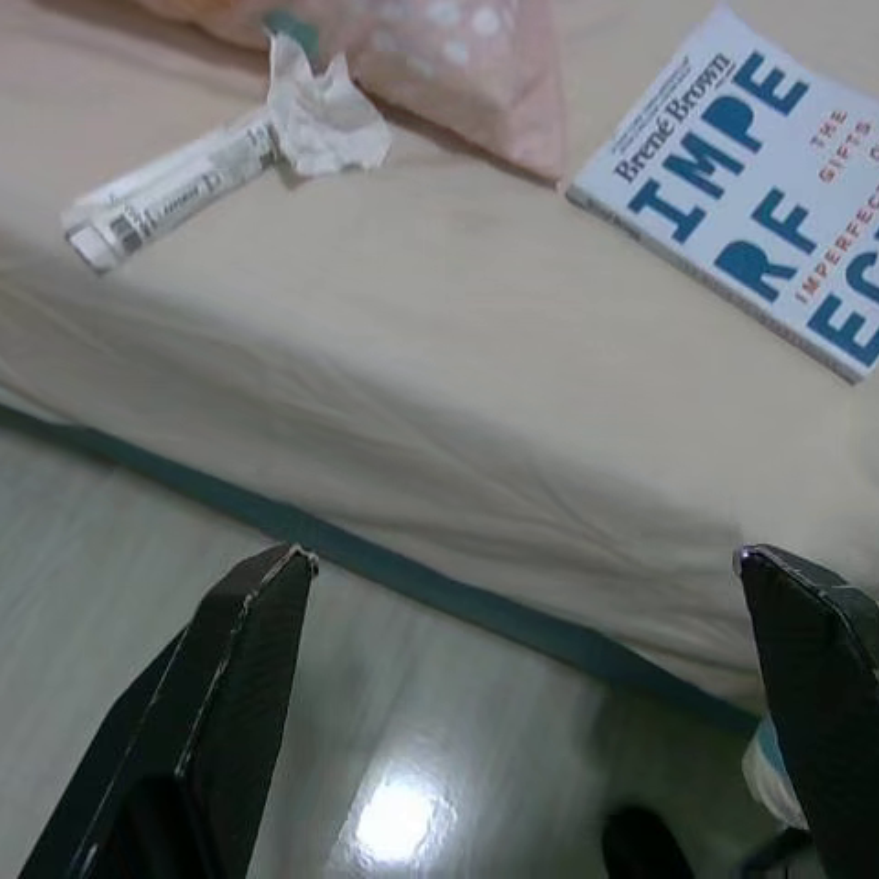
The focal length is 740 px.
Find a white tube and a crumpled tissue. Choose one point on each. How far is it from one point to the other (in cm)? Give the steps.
White tube: pixel (169, 178), depth: about 40.2 cm
Crumpled tissue: pixel (323, 119), depth: about 42.7 cm
Offset across the image: about 9.0 cm
Depth offset = 42.7 - 40.2 = 2.5 cm
Straight-line distance = sqrt(offset across the image^2 + depth offset^2) = sqrt(9.0^2 + 2.5^2) = 9.3 cm
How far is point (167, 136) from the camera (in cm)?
42.5
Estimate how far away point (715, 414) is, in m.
0.39
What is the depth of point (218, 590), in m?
0.09
